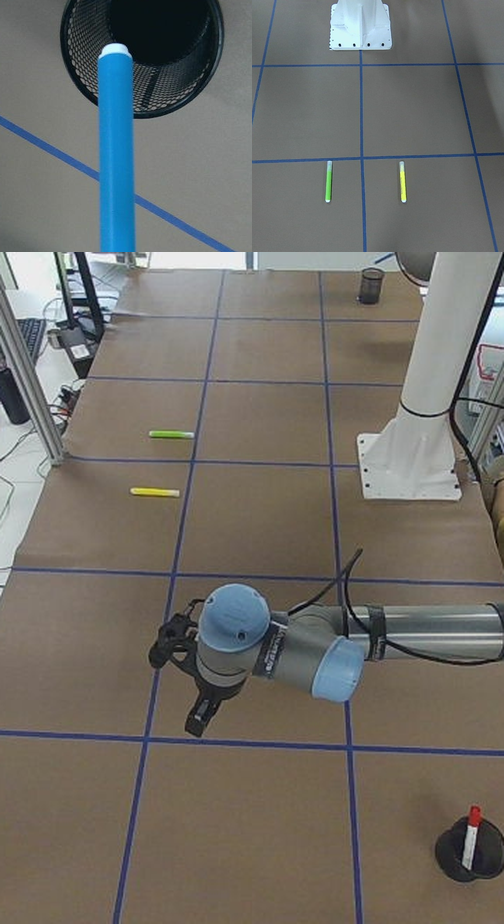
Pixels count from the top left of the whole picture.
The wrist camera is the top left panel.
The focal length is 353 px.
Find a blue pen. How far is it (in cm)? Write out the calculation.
Location: (116, 172)
Opposite edges: (100, 188), (133, 187)
Size in pixels = sqrt((133 - 100)**2 + (188 - 187)**2) = 33 px
Physical size ~ 1.4 cm
Distance = focal length * physical size / size in pixels = 353 * 1.4 / 33 = 15.0 cm
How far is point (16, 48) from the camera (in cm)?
33.2
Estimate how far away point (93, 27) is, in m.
0.260
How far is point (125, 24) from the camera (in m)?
0.294
